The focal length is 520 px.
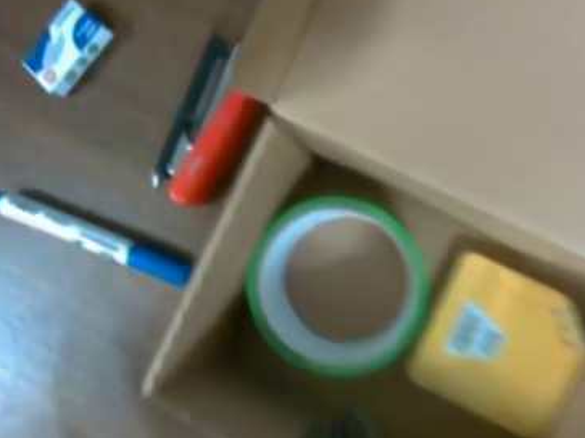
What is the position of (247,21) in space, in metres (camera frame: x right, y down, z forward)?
(-0.027, -0.122, 0.334)

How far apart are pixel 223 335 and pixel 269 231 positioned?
6.6cm

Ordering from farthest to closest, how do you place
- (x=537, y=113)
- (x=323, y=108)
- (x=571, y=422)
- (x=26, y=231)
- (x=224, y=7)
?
(x=26, y=231), (x=224, y=7), (x=571, y=422), (x=323, y=108), (x=537, y=113)

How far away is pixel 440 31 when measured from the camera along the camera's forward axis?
20.0 cm

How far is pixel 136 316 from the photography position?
0.341 meters

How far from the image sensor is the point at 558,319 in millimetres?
267

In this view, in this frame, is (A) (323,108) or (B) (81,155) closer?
(A) (323,108)

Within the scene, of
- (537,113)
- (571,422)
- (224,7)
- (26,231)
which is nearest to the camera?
(537,113)

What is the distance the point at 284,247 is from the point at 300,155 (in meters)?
0.055

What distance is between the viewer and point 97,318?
1.140ft

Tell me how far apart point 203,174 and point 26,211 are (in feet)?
0.397

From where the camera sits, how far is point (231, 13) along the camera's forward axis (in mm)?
336

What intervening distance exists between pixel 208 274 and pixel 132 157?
148 millimetres

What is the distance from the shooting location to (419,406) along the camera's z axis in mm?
296

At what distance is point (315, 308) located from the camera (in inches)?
12.30

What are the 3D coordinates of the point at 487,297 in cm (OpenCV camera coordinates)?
(10.7, 4.3, 27.6)

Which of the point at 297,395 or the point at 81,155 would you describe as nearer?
the point at 297,395

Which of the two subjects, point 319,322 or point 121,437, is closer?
point 319,322

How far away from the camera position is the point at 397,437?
0.977ft

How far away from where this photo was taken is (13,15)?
1.219ft

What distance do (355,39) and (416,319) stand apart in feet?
0.437

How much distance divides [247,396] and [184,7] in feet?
0.793

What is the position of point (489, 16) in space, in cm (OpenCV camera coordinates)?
(7.5, -7.6, 19.5)
